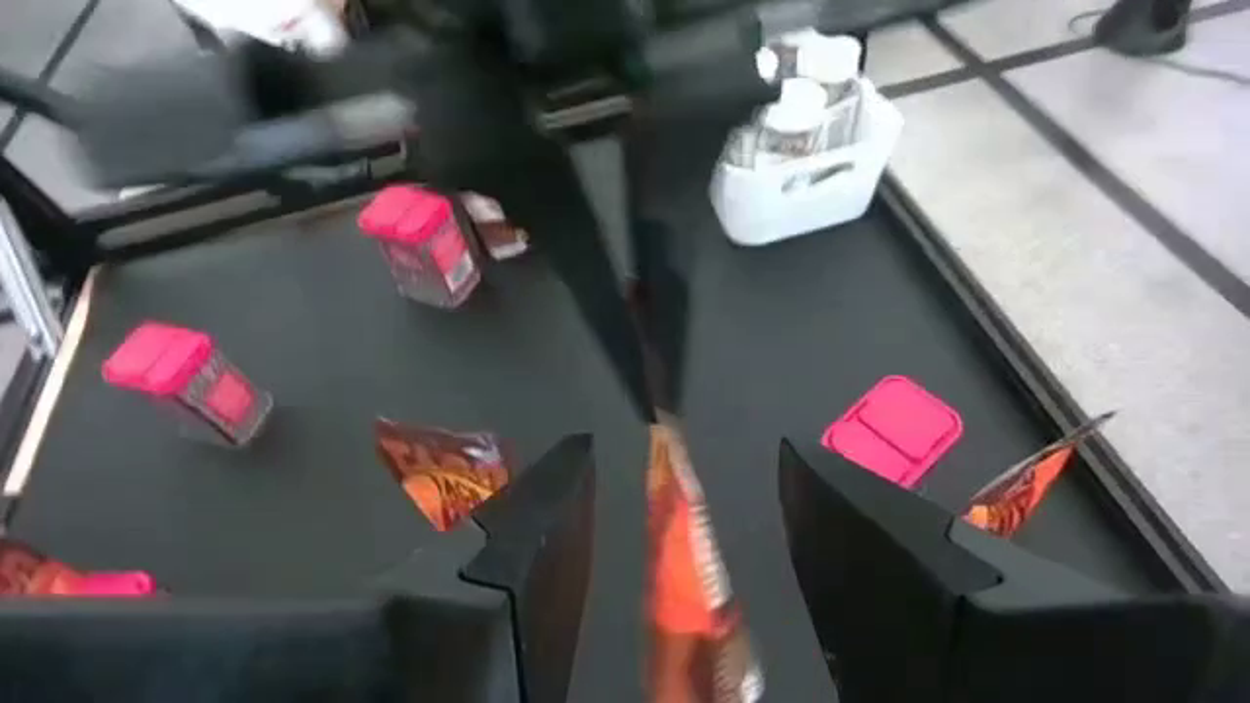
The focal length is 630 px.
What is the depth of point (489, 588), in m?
0.060
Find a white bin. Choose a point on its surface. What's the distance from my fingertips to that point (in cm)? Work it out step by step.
Where the fingertips would meet: pixel (689, 460), depth ≈ 10.9 cm
White bin: pixel (770, 207), depth ≈ 49.0 cm
Ahead = object depth − fingertip depth = 49.0 − 10.9 = 38.1 cm
Right of the fingertips ≈ 10.0 cm
Down from the fingertips ≈ -13.1 cm
Distance = √(ahead² + right² + down²) = √(38.1² + 10.0² + (-13.1)²) = 41.5 cm
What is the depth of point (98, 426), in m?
0.499
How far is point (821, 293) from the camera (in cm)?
48.7
